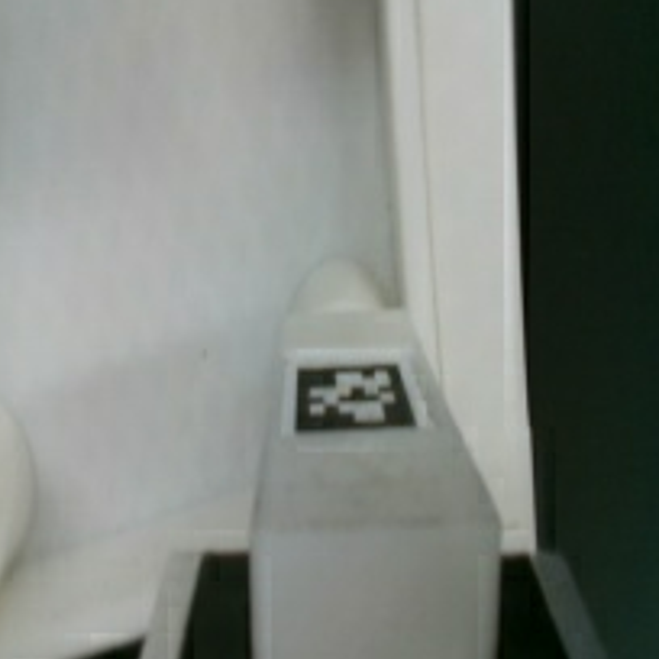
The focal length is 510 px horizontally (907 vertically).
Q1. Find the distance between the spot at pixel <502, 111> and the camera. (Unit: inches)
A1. 4.6

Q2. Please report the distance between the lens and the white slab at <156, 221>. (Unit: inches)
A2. 5.8

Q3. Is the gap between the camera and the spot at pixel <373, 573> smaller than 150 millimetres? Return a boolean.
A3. True

